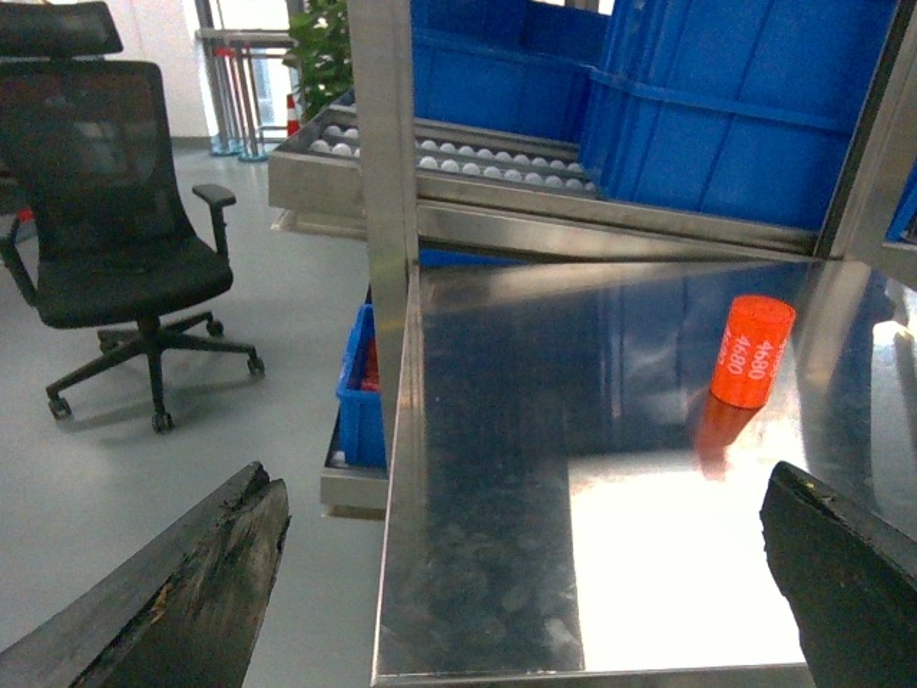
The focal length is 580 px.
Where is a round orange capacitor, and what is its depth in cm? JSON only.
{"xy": [760, 323], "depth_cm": 44.2}
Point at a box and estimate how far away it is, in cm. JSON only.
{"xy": [361, 407], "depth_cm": 101.2}
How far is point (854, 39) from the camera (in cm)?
72.8
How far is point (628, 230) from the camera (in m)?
0.786
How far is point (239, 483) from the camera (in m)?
0.093
